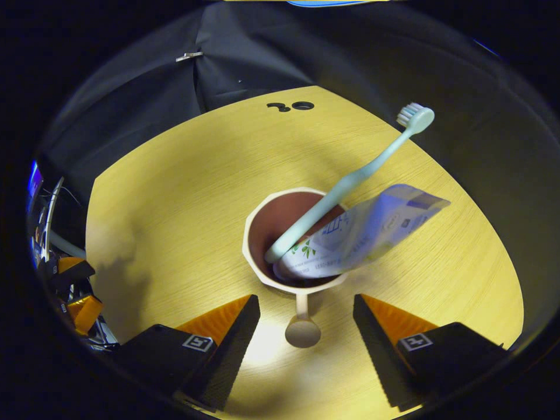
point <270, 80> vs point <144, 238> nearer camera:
point <144, 238>
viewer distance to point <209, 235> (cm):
25
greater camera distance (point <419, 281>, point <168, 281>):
point <168, 281>
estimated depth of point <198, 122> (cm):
44
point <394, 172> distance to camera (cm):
28
